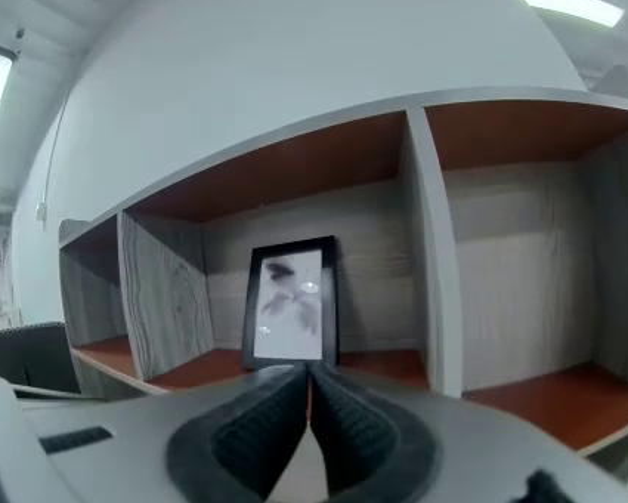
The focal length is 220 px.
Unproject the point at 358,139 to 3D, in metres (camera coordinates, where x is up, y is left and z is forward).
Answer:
(0.085, -0.034, 0.158)

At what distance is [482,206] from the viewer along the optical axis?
21.6 cm

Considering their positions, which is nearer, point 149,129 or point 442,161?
point 442,161

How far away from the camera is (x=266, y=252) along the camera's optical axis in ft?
0.934

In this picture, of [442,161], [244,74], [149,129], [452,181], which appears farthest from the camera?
[149,129]

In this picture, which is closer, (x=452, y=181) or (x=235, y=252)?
(x=452, y=181)

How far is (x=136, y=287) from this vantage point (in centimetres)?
21.7

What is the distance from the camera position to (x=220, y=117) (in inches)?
13.05

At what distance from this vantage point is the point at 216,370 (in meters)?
0.237

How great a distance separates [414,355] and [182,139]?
502mm

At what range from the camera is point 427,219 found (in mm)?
129

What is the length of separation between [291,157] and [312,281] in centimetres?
13.5

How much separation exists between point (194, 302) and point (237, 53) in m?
0.455

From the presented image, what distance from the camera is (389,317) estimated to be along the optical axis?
9.75 inches

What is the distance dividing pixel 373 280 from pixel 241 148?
0.194 meters

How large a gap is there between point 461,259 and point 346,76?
28.6 centimetres

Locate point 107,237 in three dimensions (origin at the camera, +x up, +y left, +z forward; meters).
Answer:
(0.026, 0.355, 0.301)

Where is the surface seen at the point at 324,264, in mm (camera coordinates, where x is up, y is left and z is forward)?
(-14, -12, 251)

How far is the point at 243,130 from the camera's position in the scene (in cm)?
31.5

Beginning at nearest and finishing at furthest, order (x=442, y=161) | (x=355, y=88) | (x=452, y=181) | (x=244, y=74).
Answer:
(x=442, y=161) < (x=452, y=181) < (x=355, y=88) < (x=244, y=74)

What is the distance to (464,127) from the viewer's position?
0.459ft

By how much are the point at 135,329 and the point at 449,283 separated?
30.3cm

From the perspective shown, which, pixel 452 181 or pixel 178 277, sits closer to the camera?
pixel 452 181
